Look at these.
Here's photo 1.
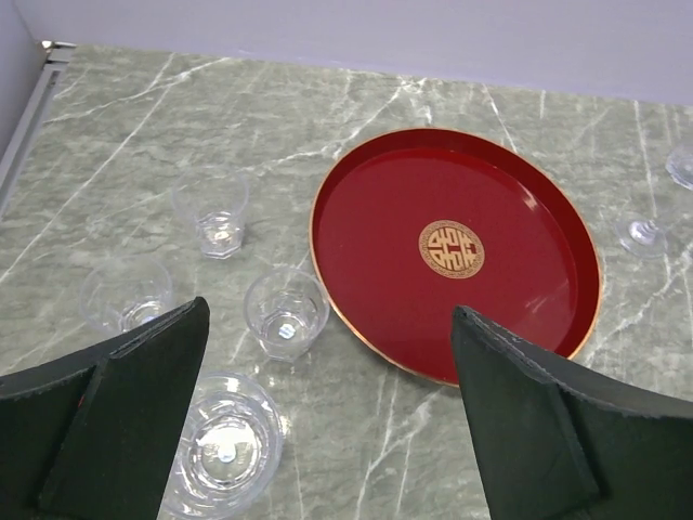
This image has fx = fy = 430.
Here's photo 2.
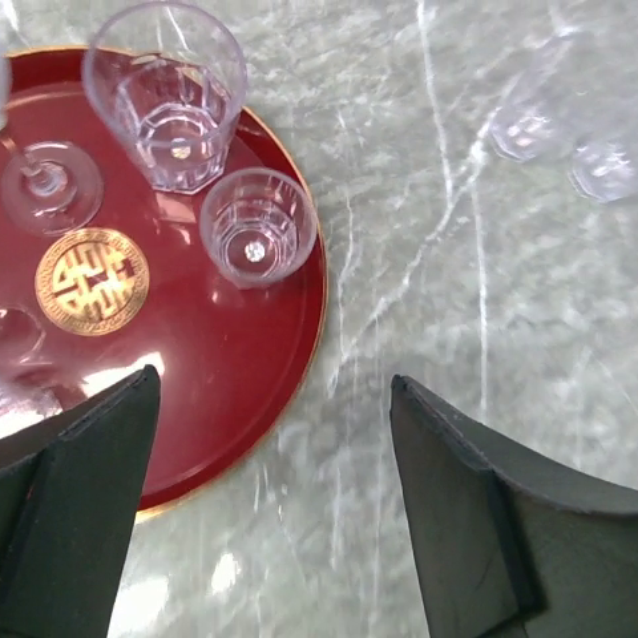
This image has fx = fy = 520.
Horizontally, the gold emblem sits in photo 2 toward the left.
